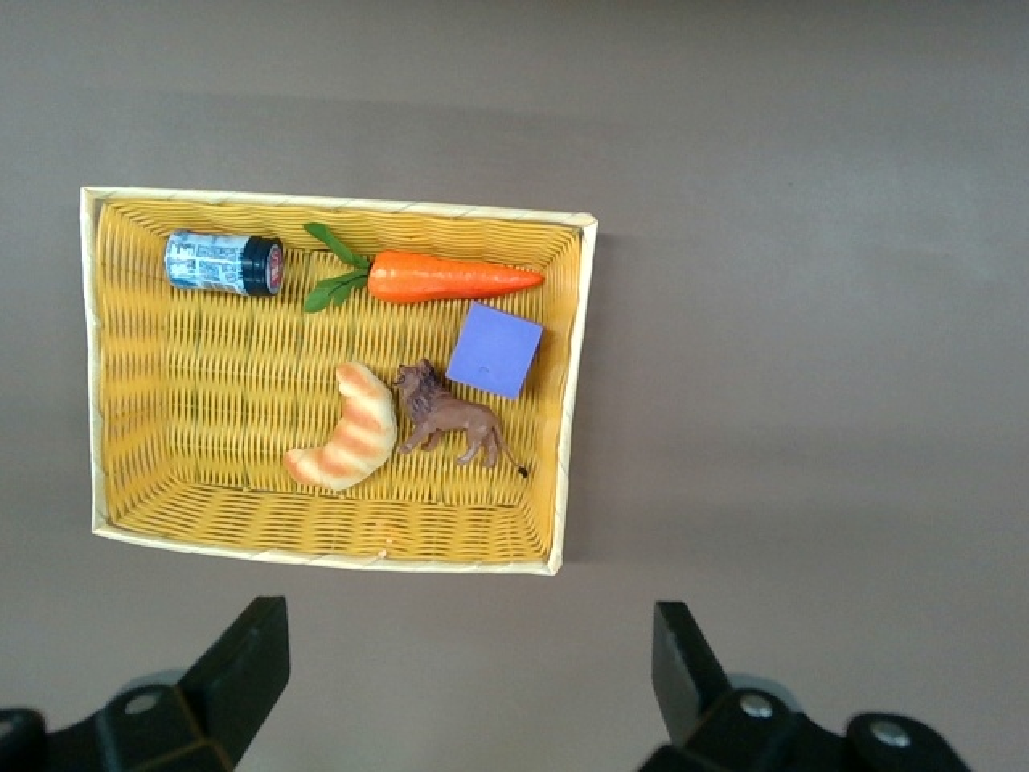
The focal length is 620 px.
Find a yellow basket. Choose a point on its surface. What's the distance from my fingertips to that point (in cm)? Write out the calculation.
Where the fingertips would meet: at (477, 615), depth ≈ 16.4 cm
Yellow basket: at (209, 381), depth ≈ 54.8 cm
Forward = object depth − fingertip depth = 54.8 − 16.4 = 38.4 cm
Right of the fingertips ≈ -26.3 cm
Down from the fingertips ≈ -6.6 cm
Distance = √(forward² + right² + down²) = √(38.4² + (-26.3)² + (-6.6)²) = 47.0 cm
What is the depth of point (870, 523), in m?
0.573
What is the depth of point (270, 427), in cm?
55.4
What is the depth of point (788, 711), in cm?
10.3
